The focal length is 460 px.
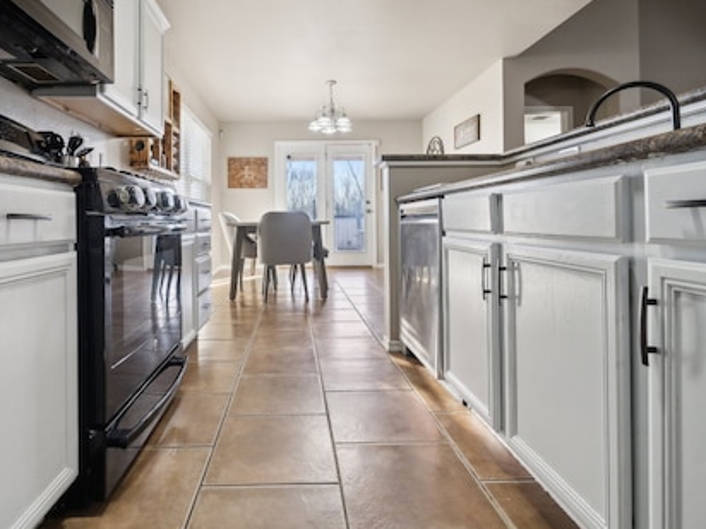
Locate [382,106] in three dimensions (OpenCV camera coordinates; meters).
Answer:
(0.41, -2.38, 6.74)

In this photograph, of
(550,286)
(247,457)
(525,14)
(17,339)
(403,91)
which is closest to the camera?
(17,339)

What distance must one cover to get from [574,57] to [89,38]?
4.60 m

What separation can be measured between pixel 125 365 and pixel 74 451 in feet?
0.86

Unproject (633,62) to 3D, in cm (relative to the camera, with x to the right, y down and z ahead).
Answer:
(274, -203, 474)

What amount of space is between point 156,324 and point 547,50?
15.3 ft

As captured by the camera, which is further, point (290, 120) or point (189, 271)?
point (290, 120)

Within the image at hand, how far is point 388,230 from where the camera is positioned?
269cm

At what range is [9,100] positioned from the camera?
5.12ft

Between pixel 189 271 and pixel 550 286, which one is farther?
pixel 189 271

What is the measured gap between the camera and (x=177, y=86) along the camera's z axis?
173 inches

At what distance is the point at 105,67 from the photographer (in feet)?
5.54

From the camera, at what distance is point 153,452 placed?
4.84ft

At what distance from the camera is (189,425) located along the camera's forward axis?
1687 millimetres

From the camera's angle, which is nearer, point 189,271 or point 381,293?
point 189,271

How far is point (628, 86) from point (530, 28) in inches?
118

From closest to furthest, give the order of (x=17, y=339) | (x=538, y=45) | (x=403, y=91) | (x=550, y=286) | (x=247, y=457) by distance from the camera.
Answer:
(x=17, y=339), (x=550, y=286), (x=247, y=457), (x=538, y=45), (x=403, y=91)

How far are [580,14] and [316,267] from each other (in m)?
3.61

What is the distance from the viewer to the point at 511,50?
445cm

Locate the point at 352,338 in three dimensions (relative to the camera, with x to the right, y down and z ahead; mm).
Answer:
(-27, 454, 2982)

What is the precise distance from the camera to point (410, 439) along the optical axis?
1652 mm

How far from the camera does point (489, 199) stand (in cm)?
140

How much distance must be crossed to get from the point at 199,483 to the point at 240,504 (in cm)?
17
